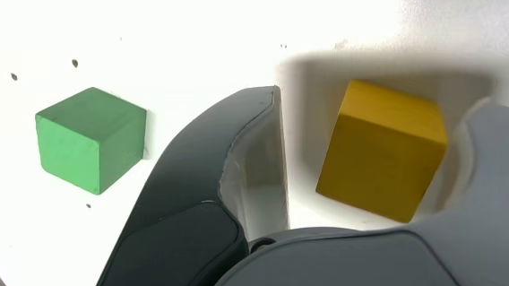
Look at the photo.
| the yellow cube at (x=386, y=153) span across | 0.040 m |
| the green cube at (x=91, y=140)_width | 0.060 m |
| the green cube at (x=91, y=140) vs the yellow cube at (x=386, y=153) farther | the green cube |
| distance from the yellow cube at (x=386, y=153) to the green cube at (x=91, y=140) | 0.142 m |
